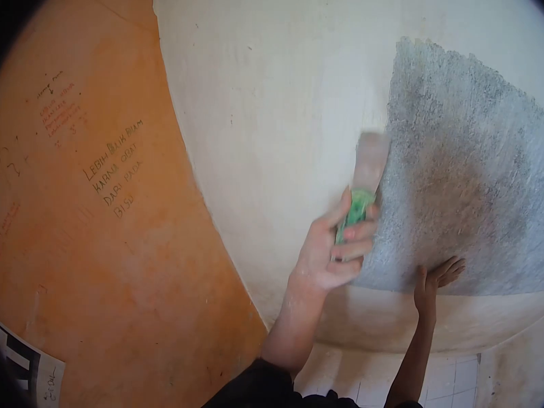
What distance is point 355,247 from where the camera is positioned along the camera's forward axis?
223 mm

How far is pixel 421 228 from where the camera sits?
11.97 inches

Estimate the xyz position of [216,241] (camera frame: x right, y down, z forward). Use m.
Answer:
(-0.145, 0.096, 0.522)

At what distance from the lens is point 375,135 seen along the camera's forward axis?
230mm

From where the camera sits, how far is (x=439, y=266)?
0.34 metres

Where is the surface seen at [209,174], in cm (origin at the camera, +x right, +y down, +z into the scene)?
(-12.3, -5.8, 39.7)

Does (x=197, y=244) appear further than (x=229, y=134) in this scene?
Yes

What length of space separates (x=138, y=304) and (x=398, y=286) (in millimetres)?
593

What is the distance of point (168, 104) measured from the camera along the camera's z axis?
0.959 feet

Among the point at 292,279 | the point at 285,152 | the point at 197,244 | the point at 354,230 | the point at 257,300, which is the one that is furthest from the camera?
the point at 257,300

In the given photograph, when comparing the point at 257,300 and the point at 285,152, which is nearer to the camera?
the point at 285,152

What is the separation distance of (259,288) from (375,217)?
0.59m

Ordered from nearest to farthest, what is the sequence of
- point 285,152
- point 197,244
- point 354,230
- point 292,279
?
point 354,230 → point 292,279 → point 285,152 → point 197,244

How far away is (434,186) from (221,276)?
0.56 meters

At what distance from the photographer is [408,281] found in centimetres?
41.8

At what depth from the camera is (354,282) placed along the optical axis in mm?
486

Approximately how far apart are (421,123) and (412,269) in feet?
1.12

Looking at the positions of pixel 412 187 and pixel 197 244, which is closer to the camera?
pixel 412 187

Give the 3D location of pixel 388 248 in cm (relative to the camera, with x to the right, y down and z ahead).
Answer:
(23.2, 8.9, 36.6)

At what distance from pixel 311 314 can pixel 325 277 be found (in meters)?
0.07

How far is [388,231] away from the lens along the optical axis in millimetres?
337

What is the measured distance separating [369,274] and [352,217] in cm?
29.2

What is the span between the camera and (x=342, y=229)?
242 millimetres
